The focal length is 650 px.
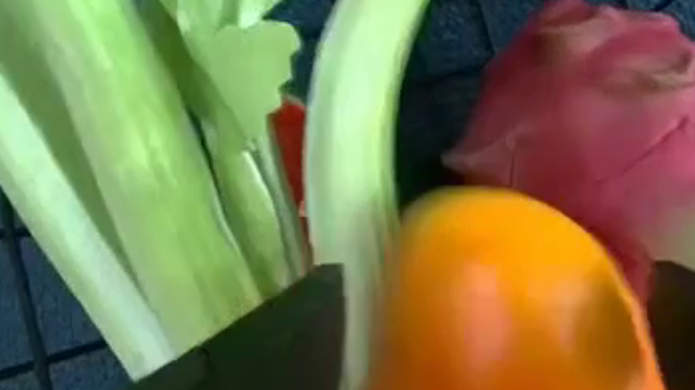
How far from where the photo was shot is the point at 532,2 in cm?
22.5

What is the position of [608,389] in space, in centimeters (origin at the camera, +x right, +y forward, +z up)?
(4.7, 11.1, -3.5)

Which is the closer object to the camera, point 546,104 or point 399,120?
point 546,104

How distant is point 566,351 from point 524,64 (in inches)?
3.12

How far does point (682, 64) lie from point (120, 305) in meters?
0.132

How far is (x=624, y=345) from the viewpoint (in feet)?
0.372

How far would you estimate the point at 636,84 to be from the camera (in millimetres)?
138

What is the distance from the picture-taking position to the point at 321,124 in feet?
0.413

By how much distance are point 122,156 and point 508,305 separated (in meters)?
0.078

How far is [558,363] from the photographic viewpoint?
11.0cm

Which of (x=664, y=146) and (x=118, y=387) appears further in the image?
(x=118, y=387)

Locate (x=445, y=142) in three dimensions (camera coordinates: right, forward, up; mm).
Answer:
(35, 223, 19)

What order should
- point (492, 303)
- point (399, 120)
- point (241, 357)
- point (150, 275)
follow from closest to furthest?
1. point (241, 357)
2. point (492, 303)
3. point (150, 275)
4. point (399, 120)

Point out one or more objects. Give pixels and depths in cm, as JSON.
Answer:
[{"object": "pink dragon fruit", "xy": [652, 136], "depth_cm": 13.2}, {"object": "orange-red fruit", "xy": [494, 357], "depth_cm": 11.1}]

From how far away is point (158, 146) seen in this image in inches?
5.22

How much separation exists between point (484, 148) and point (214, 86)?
65 mm

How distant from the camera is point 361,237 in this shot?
0.128 metres

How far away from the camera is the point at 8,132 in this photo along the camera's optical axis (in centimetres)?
13.5
